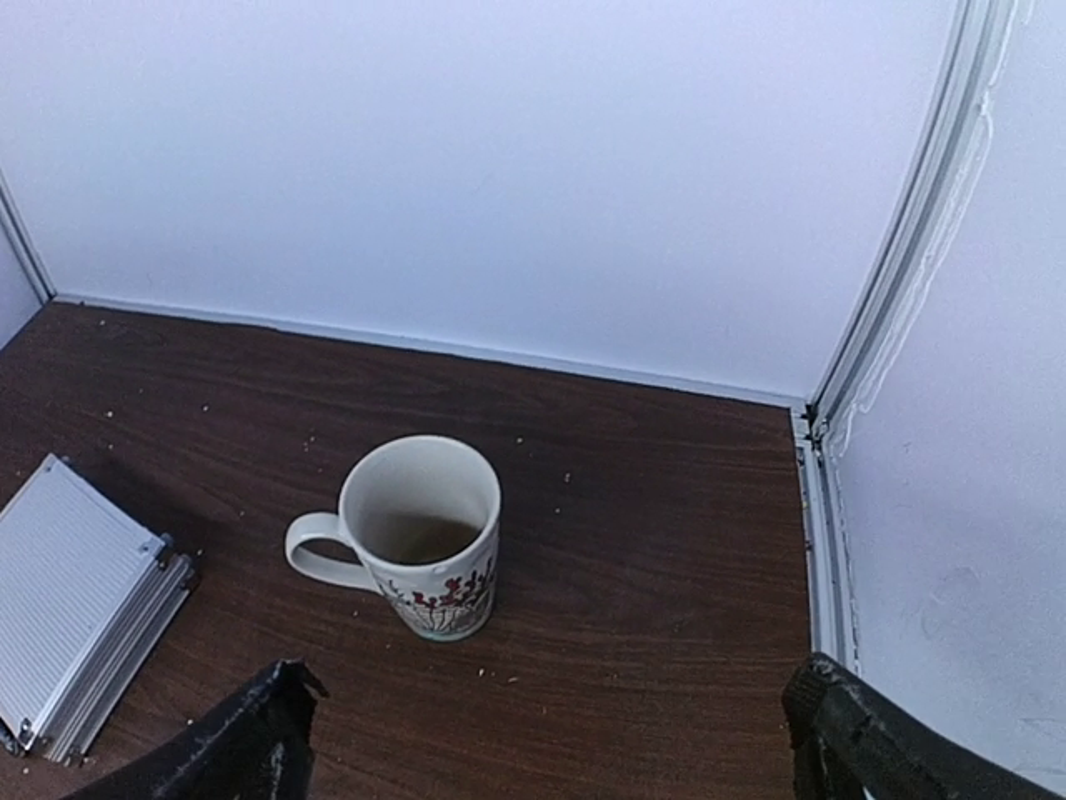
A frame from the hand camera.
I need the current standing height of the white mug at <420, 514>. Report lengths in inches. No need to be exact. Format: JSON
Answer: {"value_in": 5}
